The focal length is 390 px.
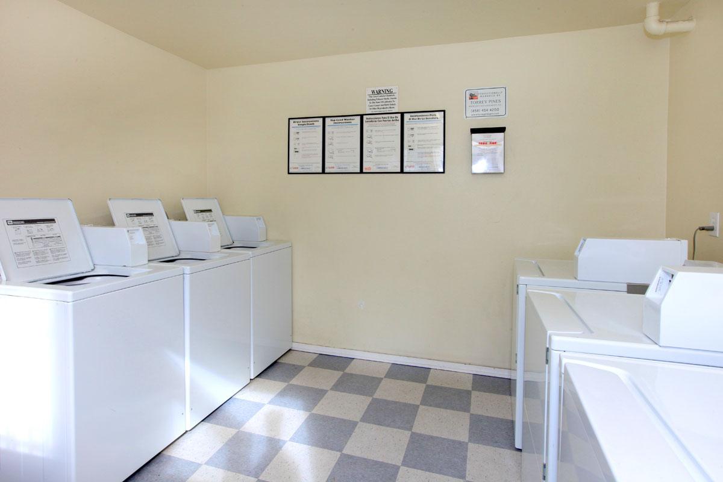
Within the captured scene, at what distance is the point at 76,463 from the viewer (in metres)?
1.48

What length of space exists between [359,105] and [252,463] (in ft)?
7.96

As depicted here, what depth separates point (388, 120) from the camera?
2.91 meters

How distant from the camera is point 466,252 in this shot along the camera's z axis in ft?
9.28

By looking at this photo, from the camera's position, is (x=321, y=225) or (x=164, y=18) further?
(x=321, y=225)

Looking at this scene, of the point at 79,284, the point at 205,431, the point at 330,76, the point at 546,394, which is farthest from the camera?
the point at 330,76

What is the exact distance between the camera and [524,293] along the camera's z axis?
1855 millimetres

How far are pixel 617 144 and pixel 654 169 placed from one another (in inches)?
10.2

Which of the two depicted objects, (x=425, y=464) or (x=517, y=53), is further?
(x=517, y=53)

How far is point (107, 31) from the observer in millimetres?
2445

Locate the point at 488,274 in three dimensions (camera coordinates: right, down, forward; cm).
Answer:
(91, 24, 279)

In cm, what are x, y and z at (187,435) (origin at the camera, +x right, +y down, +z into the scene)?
(-92, 103, 207)

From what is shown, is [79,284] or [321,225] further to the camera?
[321,225]

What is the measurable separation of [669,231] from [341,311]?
226cm

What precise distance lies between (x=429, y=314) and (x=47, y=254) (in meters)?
2.32

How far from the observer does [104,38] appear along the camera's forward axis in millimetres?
2426

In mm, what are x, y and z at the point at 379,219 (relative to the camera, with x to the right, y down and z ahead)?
(141, -164, 2990)

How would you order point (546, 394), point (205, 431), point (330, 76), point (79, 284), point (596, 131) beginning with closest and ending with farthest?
point (546, 394), point (79, 284), point (205, 431), point (596, 131), point (330, 76)

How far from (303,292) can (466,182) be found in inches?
60.8

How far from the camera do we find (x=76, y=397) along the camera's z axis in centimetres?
148

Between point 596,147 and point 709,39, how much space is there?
76cm

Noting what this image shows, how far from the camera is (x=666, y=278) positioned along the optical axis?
1084 mm

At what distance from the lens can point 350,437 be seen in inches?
81.9
